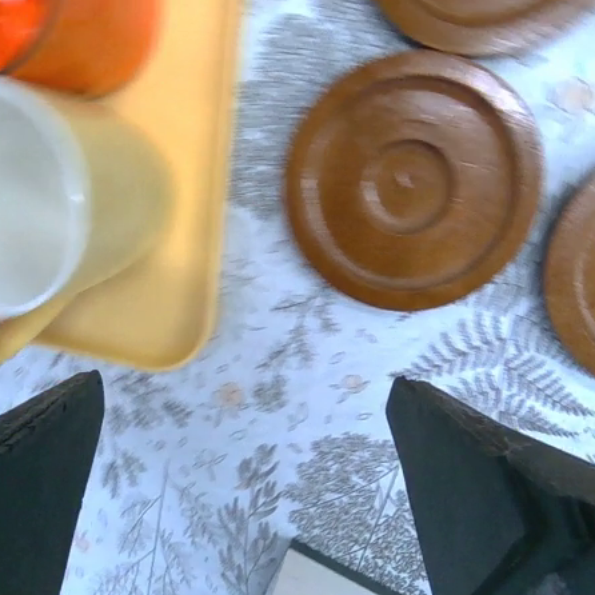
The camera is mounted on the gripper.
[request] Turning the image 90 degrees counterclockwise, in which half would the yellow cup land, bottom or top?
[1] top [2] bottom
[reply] [2]
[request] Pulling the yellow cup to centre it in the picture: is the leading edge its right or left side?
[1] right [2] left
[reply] [1]
